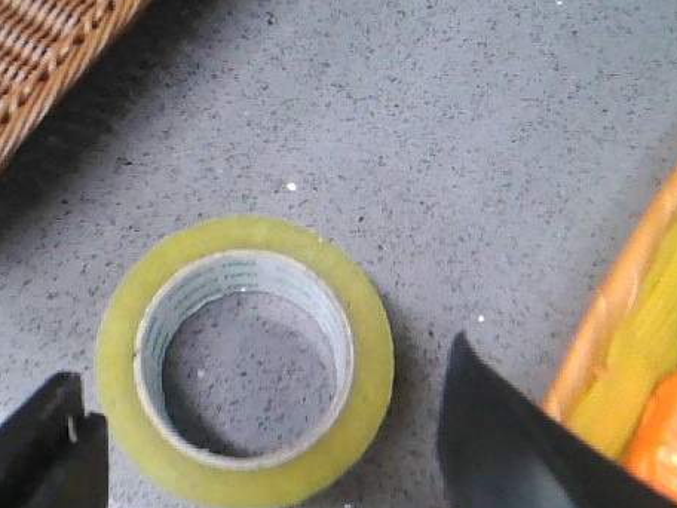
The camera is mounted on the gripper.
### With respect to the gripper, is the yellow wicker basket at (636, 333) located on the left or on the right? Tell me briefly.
Right, I think.

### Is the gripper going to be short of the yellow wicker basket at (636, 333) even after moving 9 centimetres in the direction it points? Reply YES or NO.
YES

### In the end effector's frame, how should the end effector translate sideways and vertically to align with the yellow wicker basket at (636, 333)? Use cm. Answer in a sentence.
Move the gripper 13.9 centimetres right and 6.6 centimetres down.

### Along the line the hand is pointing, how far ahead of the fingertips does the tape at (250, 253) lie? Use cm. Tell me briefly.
Estimated 16.8 centimetres.

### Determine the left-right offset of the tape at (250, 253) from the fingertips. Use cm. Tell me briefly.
0.6 centimetres left, roughly.

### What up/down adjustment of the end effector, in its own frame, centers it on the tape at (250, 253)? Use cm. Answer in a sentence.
The gripper's vertical error to the tape at (250, 253), expressed in its own frame, is 4.3 centimetres down.

